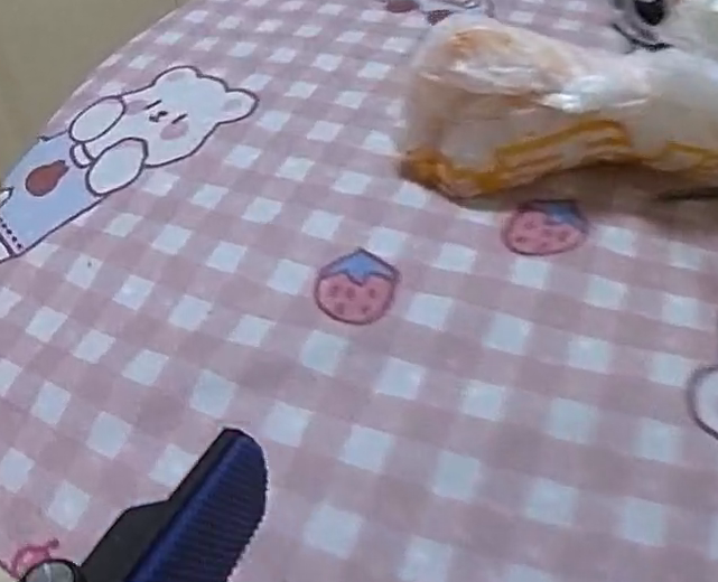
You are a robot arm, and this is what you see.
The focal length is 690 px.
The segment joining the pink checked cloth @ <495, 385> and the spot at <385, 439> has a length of 34 mm.
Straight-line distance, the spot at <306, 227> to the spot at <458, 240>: 52 mm.
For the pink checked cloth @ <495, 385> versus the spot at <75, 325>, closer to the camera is the pink checked cloth @ <495, 385>.
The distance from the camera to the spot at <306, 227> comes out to 234 mm.
